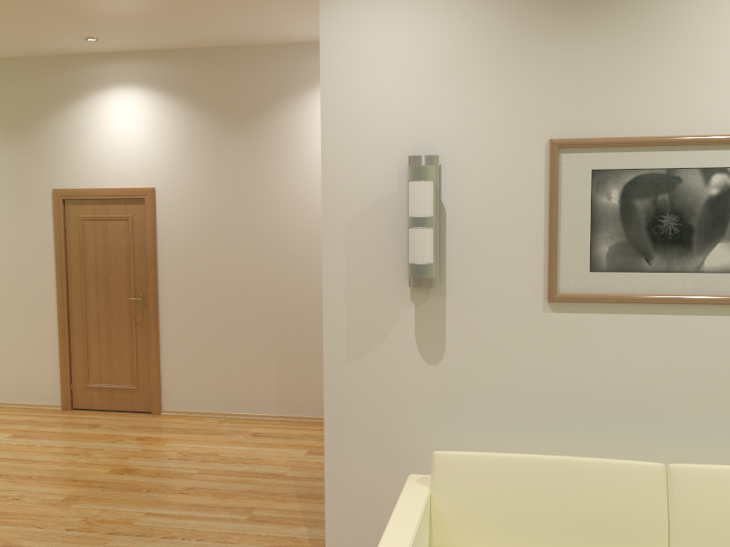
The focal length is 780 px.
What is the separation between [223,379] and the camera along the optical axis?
23.5 feet

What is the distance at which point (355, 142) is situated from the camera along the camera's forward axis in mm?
3504

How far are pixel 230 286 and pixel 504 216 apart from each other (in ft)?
13.5

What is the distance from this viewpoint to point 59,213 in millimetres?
7336

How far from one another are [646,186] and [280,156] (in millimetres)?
4154

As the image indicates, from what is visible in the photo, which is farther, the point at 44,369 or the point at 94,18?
the point at 44,369

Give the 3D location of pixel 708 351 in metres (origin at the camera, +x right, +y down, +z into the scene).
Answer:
(1.44, 0.33, 3.27)

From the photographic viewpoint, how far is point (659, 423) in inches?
131

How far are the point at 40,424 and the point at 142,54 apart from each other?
345 centimetres

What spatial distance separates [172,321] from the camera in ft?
23.7

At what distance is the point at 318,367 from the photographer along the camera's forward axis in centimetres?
696

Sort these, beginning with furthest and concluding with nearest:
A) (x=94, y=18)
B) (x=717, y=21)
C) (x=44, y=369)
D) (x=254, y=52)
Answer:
(x=44, y=369), (x=254, y=52), (x=94, y=18), (x=717, y=21)

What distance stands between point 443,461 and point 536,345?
66cm

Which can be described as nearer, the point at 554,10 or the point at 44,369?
the point at 554,10

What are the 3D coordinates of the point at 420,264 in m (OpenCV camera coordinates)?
(0.24, -0.04, 3.35)

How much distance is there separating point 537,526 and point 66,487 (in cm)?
361

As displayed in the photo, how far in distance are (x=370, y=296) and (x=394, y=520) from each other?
3.46 ft

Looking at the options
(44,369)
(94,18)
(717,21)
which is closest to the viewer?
(717,21)

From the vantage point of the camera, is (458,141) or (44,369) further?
(44,369)

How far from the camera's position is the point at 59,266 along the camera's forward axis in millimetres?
7376

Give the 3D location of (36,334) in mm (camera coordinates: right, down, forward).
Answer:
(-3163, 589, 7503)

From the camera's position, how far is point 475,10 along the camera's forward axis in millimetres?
3356

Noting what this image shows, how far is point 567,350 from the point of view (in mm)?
3387
